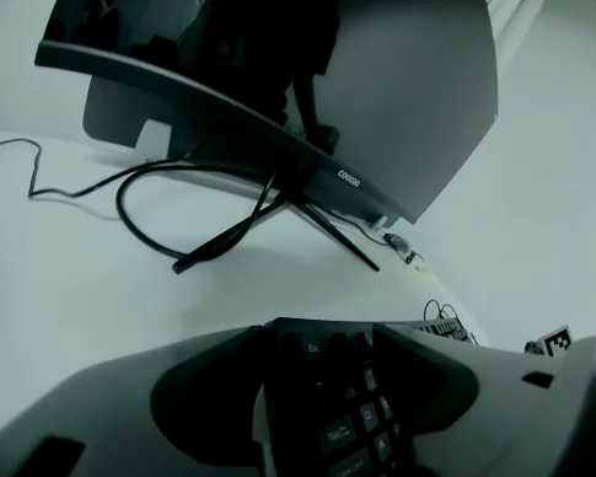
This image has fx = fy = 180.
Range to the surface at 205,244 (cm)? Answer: 16.2
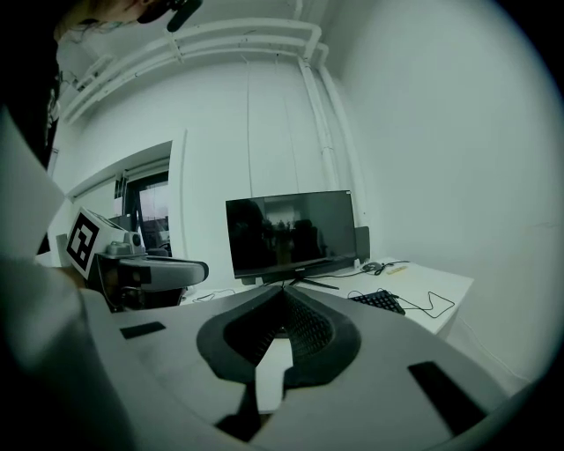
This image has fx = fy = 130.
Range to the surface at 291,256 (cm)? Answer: 61.4
